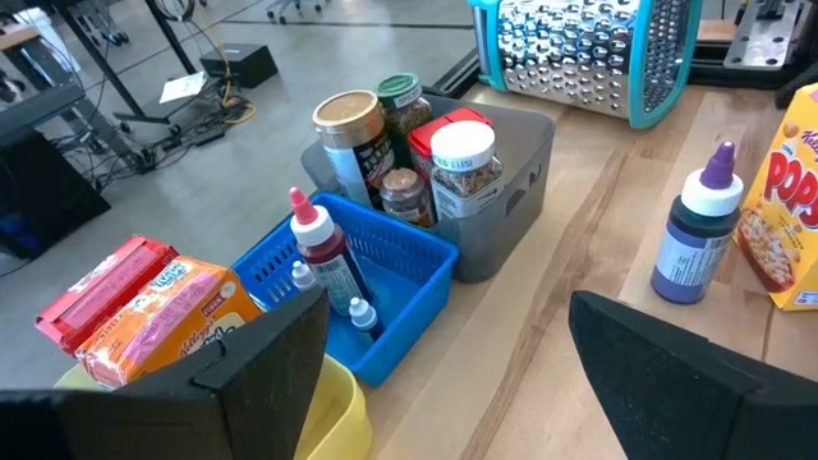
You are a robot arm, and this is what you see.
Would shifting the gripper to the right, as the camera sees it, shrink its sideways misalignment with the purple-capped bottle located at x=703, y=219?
yes

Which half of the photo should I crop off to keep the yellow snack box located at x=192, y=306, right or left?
right

